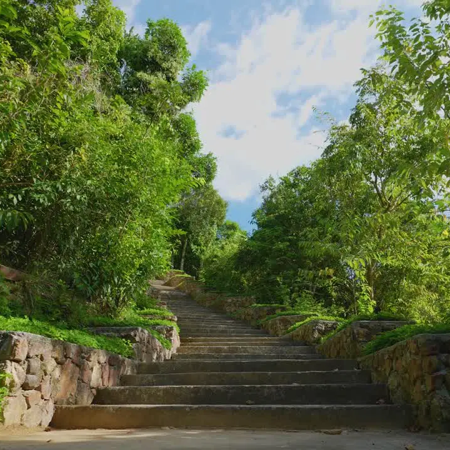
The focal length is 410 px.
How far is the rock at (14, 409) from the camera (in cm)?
327.0
